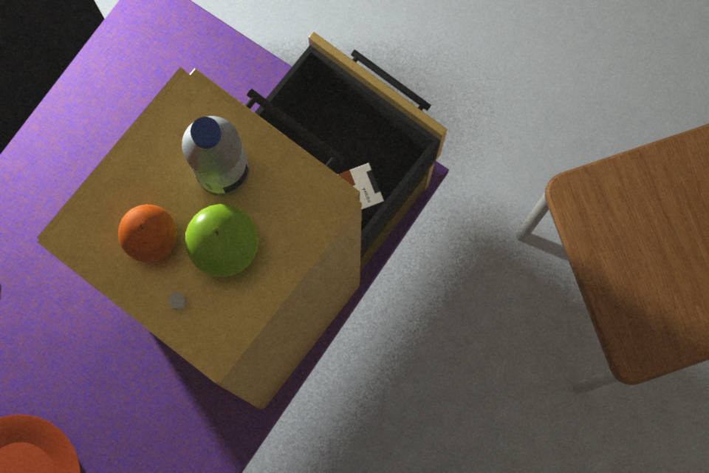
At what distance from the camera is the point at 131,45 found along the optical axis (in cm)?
196.9

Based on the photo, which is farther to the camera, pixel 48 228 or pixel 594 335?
pixel 594 335

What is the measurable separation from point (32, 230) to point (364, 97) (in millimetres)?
626

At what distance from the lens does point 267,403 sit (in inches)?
72.57

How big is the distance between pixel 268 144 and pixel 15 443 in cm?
82.0

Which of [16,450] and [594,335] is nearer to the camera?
[16,450]

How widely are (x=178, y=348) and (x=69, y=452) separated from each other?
65.6 centimetres

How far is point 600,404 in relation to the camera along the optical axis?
2.62 m

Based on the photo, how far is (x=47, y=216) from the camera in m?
1.91

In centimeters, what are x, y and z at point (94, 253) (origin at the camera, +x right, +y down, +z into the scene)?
(-29.3, 1.9, 127.8)

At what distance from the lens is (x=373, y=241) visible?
1.78m

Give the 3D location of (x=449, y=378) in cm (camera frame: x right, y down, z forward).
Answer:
(22.0, 32.9, 263.4)

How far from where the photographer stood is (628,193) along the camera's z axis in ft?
7.37

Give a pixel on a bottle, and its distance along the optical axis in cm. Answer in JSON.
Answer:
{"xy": [216, 155], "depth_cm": 116.7}

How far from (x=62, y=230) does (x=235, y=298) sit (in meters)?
0.21

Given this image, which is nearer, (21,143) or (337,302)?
(337,302)

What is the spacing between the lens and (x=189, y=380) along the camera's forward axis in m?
1.85

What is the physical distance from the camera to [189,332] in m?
1.26
